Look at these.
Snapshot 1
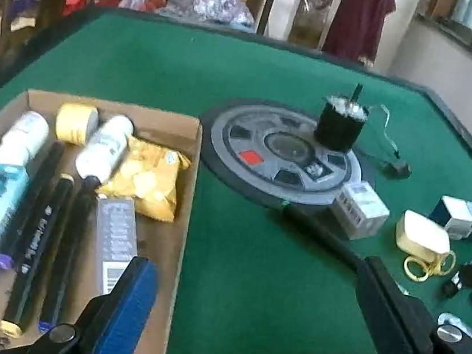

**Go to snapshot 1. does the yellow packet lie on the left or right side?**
Left.

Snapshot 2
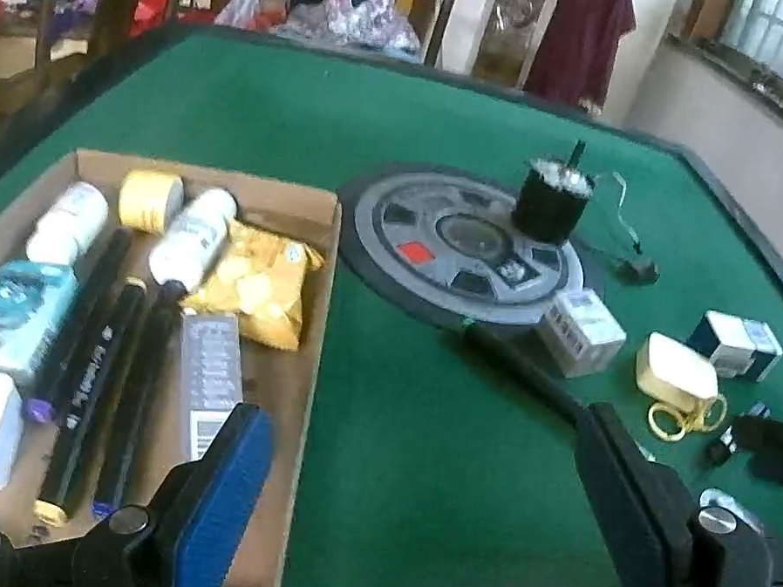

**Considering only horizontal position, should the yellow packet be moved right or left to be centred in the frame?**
Right.

